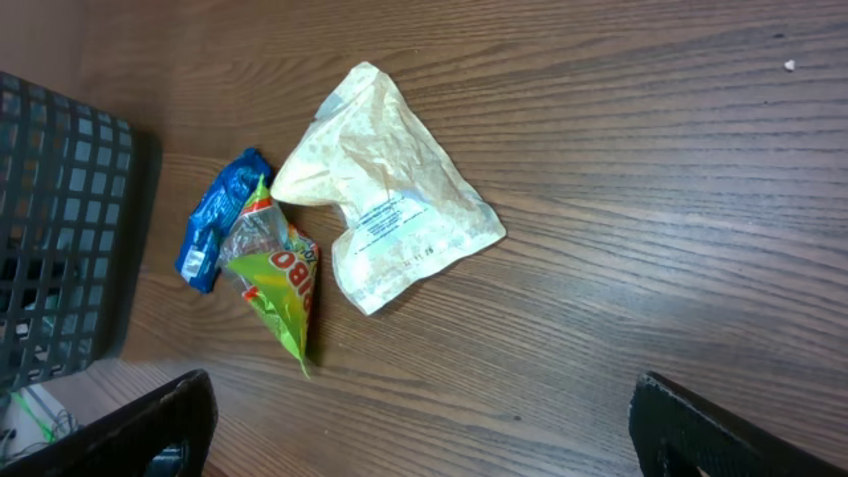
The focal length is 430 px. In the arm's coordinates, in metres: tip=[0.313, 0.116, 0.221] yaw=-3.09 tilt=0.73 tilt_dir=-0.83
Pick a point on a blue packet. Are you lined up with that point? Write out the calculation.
Blue packet: pixel (213, 217)
Going straight down, the gripper lands at: (586, 319)
Offset right in the image ≈ -0.363 m
Offset up in the image ≈ 0.093 m
Image right, in the arm's axes = (cos(yaw), sin(yaw)) = (cos(-3.09), sin(-3.09)) = (-0.999, -0.052)
Image up, in the arm's axes = (-sin(yaw), cos(yaw)) = (0.052, -0.999)
Move = offset right × image right + offset up × image up = -0.363 × (-0.999, -0.052) + 0.093 × (0.052, -0.999) = (0.367, -0.074) m
Goal = tip + move = (0.313, 0.116) + (0.367, -0.074) = (0.680, 0.042) m
Length of the move = √(0.367² + (-0.074)²) = 0.374 m
Lined up (within 0.02 m)? 0.374 ≥ 0.02, so no
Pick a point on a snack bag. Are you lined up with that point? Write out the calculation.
Snack bag: pixel (269, 253)
Going straight down, the gripper lands at: (586, 319)
Offset right in the image ≈ -0.261 m
Offset up in the image ≈ 0.051 m
Image right, in the arm's axes = (cos(yaw), sin(yaw)) = (cos(-3.09), sin(-3.09)) = (-0.999, -0.052)
Image up, in the arm's axes = (-sin(yaw), cos(yaw)) = (0.052, -0.999)
Move = offset right × image right + offset up × image up = -0.261 × (-0.999, -0.052) + 0.051 × (0.052, -0.999) = (0.263, -0.037) m
Goal = tip + move = (0.313, 0.116) + (0.263, -0.037) = (0.576, 0.079) m
Length of the move = √(0.263² + (-0.037)²) = 0.266 m
Lined up (within 0.02 m)? 0.266 ≥ 0.02, so no
